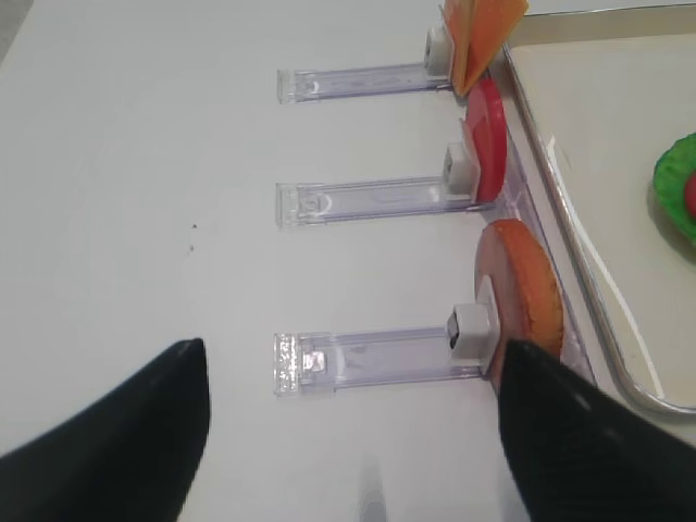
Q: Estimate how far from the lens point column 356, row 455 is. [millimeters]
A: 299
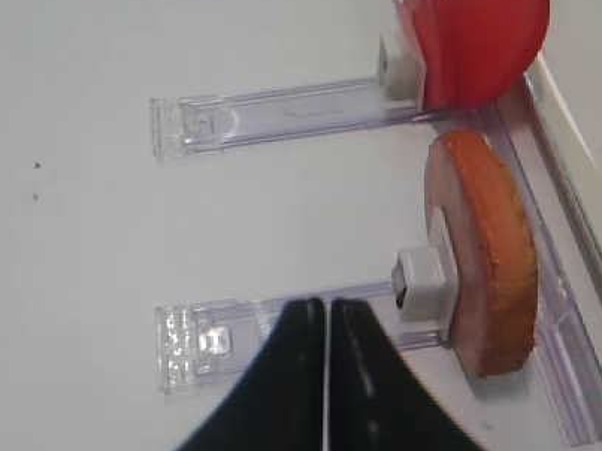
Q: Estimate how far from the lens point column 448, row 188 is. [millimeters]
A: 290
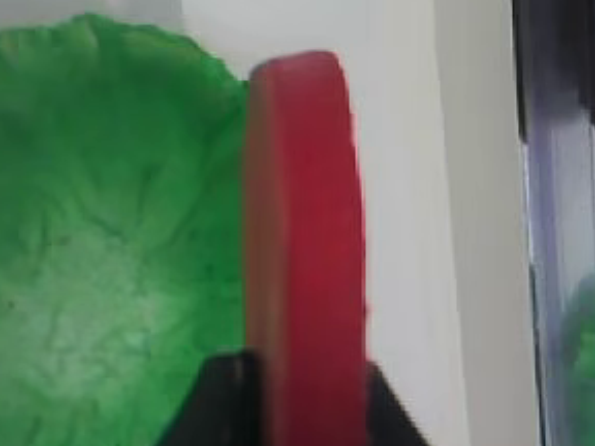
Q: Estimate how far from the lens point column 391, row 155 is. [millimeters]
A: 281
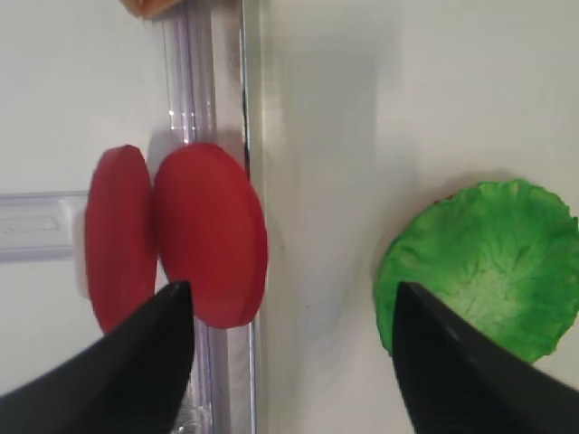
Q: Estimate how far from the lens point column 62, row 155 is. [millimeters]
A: 219
